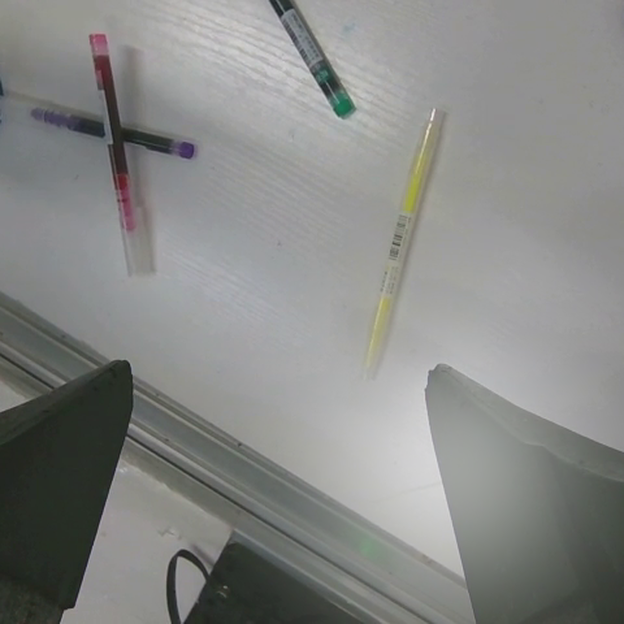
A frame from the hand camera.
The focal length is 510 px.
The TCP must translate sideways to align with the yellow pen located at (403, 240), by 6.2 cm right.
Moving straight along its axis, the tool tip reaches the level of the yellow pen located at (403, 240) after 12.4 cm.
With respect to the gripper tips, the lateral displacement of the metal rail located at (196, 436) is 6.6 cm left.
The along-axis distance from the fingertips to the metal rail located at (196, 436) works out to 8.1 cm.
